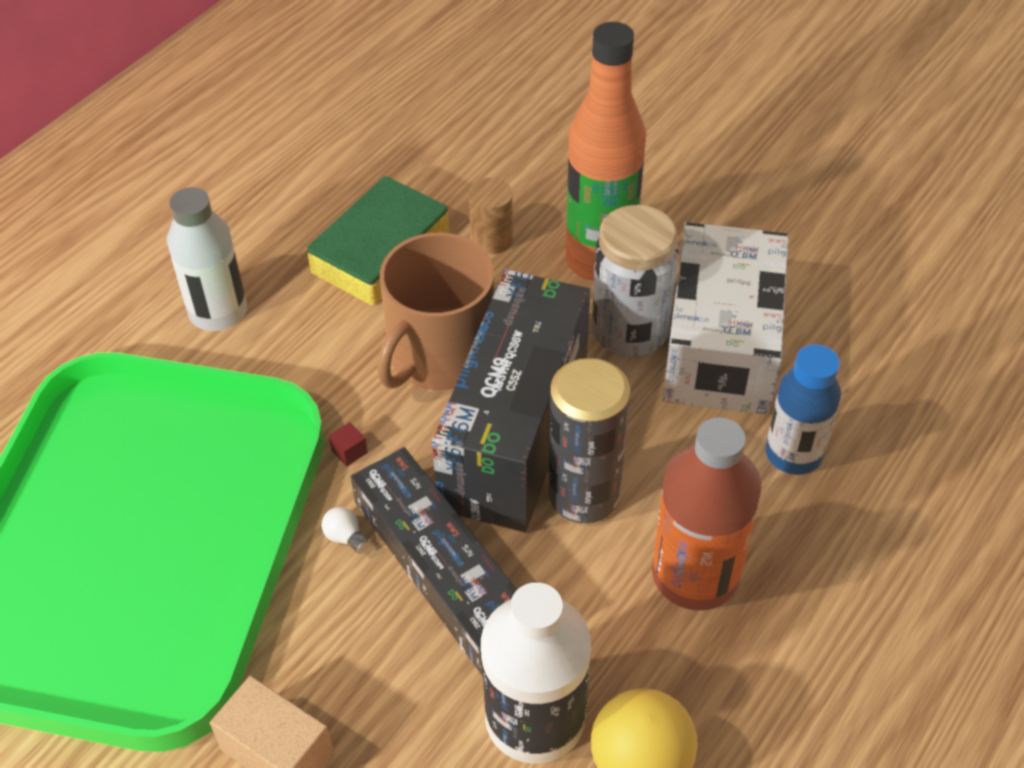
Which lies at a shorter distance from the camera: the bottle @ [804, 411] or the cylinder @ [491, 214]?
The bottle @ [804, 411] and the cylinder @ [491, 214] differ in depth, and the closer of them is the bottle.
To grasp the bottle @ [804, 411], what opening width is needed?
The bottle @ [804, 411] measures 4.3 centimeters across.
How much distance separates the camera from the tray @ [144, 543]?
The depth at the tray @ [144, 543] is 100.3 centimeters.
